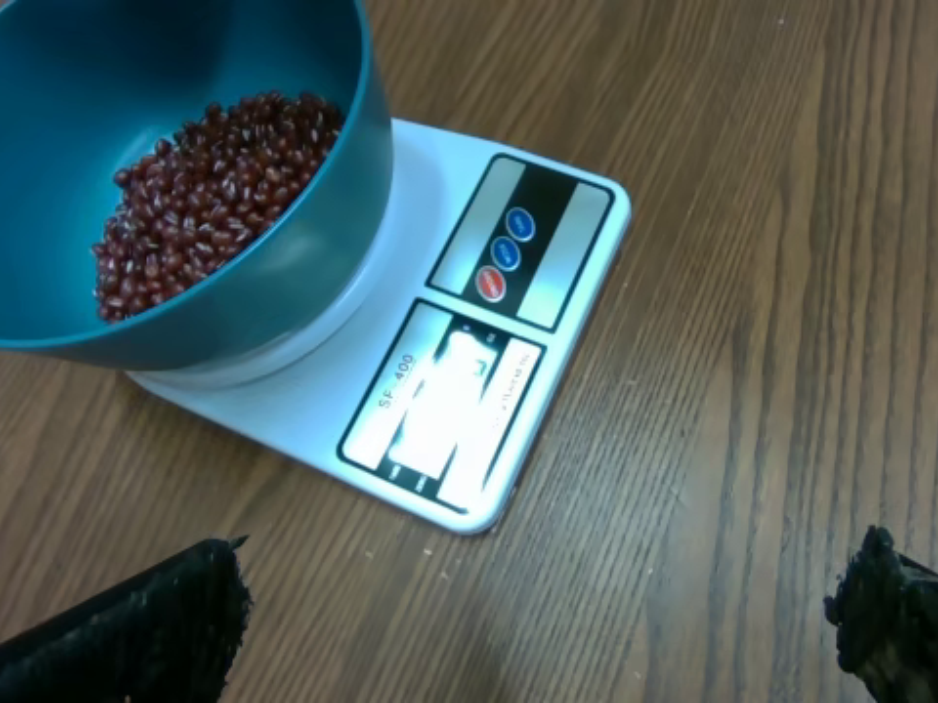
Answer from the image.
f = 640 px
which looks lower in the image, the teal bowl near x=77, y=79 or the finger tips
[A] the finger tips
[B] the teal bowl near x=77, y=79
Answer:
[A]
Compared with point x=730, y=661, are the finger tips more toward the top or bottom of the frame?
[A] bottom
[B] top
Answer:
[B]
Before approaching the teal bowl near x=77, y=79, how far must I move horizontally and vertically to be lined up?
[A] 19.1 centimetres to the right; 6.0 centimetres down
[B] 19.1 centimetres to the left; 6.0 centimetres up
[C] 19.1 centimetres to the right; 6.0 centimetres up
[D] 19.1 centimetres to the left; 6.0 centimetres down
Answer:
[B]
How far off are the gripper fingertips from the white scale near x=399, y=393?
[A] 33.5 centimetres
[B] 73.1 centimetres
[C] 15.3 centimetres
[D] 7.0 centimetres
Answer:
[C]
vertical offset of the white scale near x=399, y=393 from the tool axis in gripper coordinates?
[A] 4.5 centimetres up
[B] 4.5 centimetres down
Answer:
[B]
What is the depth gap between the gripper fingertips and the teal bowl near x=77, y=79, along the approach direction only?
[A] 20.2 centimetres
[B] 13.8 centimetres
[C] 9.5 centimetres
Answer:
[A]
